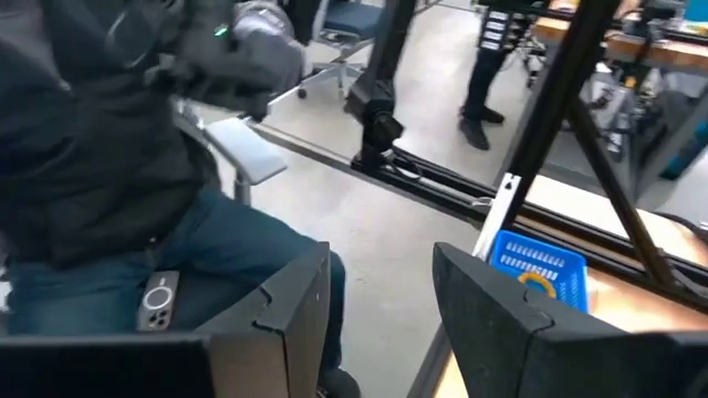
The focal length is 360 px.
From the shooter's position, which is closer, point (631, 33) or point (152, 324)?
point (152, 324)

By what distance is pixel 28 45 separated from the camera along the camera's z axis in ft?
1.25

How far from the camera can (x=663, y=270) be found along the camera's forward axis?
18.92 inches

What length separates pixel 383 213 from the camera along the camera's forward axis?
1.78 metres

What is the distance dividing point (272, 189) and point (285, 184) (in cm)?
7.9

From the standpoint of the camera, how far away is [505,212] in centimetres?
51.3

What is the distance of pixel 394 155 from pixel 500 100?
2.23 meters

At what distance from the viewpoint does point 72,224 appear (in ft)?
1.65

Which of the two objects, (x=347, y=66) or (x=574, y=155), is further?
(x=347, y=66)

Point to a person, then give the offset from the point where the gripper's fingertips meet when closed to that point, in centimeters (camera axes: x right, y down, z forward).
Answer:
(101, 166), offset (-35.7, -6.1, 38.3)

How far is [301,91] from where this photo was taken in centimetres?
264.3

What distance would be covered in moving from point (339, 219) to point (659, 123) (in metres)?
1.68

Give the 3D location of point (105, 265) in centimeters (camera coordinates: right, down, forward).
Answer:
(-38.3, 10.6, 55.3)

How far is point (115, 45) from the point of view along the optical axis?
444 millimetres

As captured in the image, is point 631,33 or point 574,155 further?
point 574,155

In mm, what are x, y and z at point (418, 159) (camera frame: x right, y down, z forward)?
(126, -72, 683)

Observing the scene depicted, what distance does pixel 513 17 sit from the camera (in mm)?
1558

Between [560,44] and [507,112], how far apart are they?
223.7cm
